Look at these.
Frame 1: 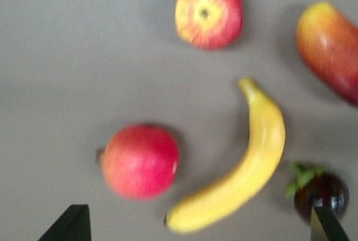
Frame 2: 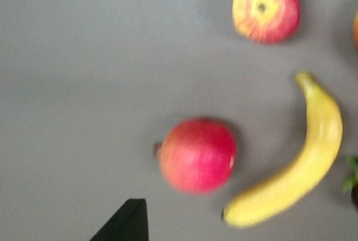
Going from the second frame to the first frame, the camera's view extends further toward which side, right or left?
right
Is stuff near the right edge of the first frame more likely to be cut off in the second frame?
yes
